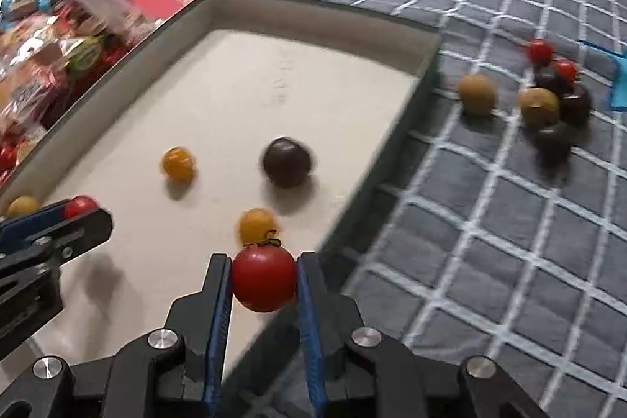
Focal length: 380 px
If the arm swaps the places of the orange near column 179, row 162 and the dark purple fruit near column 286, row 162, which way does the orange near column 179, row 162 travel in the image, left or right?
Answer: right
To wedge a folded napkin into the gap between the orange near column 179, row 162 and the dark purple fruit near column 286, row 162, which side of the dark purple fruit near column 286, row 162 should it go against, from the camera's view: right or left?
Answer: left
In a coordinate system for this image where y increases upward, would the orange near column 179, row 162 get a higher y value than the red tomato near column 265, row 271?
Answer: yes
